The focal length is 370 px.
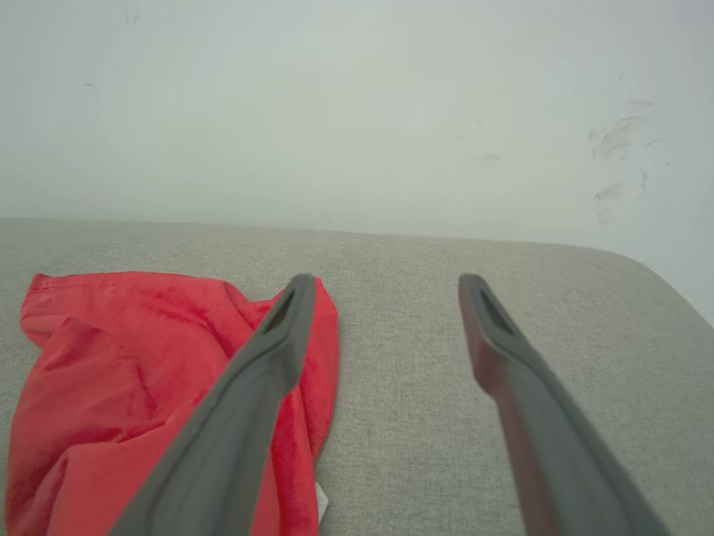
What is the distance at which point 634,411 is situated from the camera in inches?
9.97

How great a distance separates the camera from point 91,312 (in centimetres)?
33.3

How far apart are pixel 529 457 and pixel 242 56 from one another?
2.071ft

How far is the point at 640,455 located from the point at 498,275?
8.32 inches

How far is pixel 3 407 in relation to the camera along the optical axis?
10.32 inches

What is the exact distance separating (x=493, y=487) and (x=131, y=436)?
211 millimetres

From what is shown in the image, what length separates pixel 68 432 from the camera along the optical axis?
199 millimetres

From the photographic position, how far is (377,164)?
1.991 ft

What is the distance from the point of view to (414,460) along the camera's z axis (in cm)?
22.7

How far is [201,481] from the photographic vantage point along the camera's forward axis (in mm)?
59

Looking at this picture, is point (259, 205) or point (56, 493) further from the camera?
point (259, 205)

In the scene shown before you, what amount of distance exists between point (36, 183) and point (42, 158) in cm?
5.8

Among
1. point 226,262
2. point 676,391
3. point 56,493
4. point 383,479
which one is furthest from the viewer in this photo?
point 226,262

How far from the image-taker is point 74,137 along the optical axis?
64.5cm

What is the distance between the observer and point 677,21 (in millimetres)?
450

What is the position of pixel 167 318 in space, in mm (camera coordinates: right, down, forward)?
(-156, 41, 310)

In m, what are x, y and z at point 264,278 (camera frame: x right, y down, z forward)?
(-0.096, 0.010, 0.388)

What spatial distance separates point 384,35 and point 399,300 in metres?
0.396

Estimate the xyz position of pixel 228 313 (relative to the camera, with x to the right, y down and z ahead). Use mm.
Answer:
(-102, 36, 299)

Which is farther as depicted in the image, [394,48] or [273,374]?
[394,48]

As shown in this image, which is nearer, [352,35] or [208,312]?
[208,312]

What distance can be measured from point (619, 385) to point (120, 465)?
0.334 metres

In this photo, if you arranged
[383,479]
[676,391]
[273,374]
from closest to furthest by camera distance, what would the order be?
[273,374] < [383,479] < [676,391]
